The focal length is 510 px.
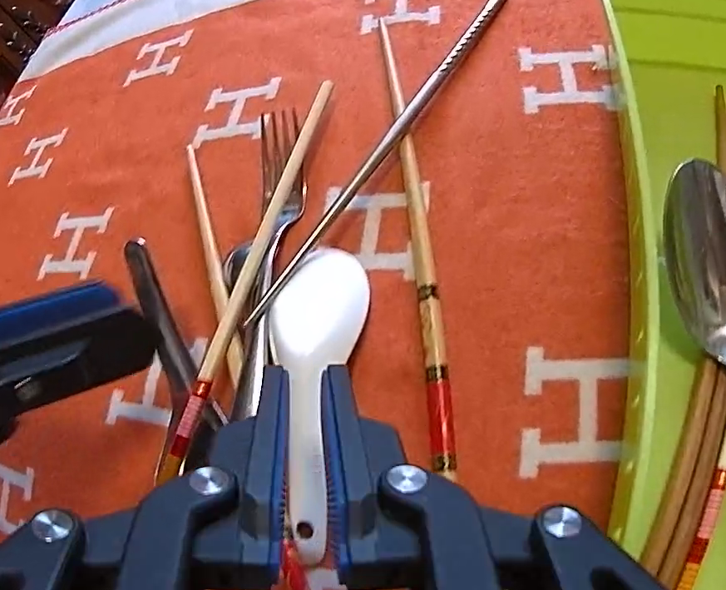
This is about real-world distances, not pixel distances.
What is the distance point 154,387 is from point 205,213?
0.085 metres

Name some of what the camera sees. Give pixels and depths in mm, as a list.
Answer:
- lime-green plastic tray (707, 23): 169 mm
- white glossy ceramic soup spoon (316, 331): 179 mm

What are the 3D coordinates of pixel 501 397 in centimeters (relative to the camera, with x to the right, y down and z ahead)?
(4.8, 3.6, 17.0)

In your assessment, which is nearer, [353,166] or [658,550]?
[658,550]

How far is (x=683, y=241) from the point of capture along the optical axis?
5.36 inches

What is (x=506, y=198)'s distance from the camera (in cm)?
19.7

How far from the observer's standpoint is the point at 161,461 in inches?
7.22

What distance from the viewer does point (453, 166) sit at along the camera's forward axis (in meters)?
0.209

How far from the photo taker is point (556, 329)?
173 millimetres

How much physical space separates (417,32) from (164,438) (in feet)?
0.773

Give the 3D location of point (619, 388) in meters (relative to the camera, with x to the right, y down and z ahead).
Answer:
(0.089, 0.033, 0.158)

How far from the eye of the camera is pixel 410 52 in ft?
0.790

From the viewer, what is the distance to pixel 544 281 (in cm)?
18.0

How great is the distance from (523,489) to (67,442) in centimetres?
19.9

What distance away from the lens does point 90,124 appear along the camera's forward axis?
0.986ft

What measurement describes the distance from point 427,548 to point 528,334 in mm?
119

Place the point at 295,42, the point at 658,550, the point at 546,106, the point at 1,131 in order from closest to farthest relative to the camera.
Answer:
the point at 658,550 → the point at 546,106 → the point at 295,42 → the point at 1,131

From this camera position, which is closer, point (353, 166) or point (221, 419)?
point (221, 419)
